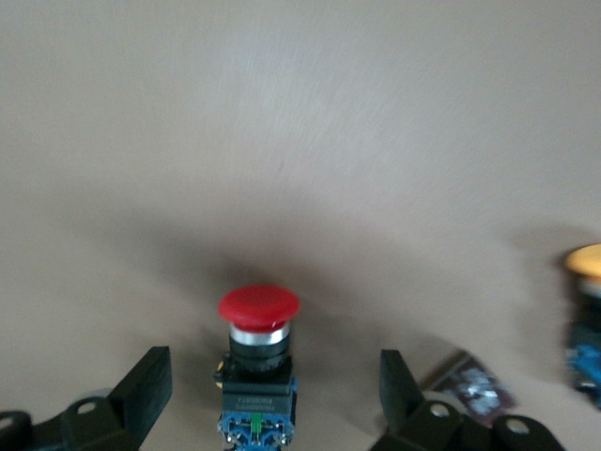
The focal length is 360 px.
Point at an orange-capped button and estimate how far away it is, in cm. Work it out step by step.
Pixel: (588, 310)
Edges: (582, 247), (582, 391)
Size in the image = 391 - 247 = 144 px
Real size ≈ 7.3 cm
Depth = focal length * real size / size in the image = 360 * 7.3 / 144 = 18.2 cm
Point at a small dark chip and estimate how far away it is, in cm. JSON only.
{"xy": [473, 386], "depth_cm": 17.1}
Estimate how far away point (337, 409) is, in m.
0.198
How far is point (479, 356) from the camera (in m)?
0.192
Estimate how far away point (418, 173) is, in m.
0.181
